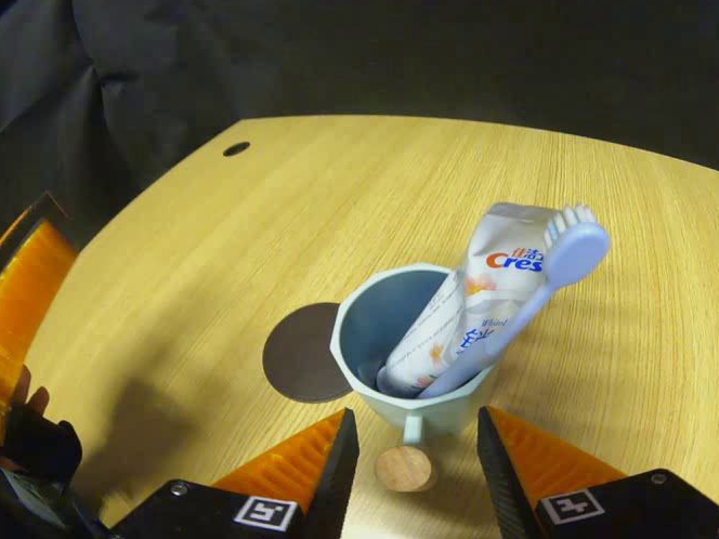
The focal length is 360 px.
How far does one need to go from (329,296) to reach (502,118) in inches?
14.61

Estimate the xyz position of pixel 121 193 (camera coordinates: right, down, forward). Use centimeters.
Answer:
(-51.1, -17.6, 59.2)

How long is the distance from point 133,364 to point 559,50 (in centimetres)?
61.3

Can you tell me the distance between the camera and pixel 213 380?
10.18 inches

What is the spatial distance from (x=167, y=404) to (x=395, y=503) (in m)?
0.21

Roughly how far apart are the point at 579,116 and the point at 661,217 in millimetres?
193

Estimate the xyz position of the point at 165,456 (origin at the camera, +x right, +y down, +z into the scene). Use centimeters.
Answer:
(-17.3, 17.7, 22.0)

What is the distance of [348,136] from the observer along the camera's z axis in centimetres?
49.0

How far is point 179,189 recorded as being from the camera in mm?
514

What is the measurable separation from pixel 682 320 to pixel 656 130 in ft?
0.99

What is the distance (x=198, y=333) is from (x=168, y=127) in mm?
468

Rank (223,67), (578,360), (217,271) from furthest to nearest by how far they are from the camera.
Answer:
1. (223,67)
2. (217,271)
3. (578,360)

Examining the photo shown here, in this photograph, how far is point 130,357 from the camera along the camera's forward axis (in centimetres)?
30.4

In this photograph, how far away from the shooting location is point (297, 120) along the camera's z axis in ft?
1.89

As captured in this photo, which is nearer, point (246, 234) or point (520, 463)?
point (520, 463)

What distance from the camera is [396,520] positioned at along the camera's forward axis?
165 mm

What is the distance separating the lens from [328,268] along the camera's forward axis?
12.35 inches

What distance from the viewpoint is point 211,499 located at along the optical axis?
68 mm

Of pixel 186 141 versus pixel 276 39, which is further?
pixel 186 141

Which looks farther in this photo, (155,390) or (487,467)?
(155,390)

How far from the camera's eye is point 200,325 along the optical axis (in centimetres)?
30.4

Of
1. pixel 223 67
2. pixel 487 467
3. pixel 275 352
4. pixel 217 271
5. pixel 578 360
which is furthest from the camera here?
pixel 223 67

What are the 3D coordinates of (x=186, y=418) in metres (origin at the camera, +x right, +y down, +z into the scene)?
(-0.149, 0.138, 0.240)
